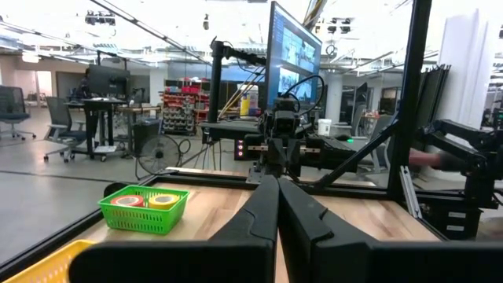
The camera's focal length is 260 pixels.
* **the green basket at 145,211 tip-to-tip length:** 147 mm
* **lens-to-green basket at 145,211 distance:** 428 mm
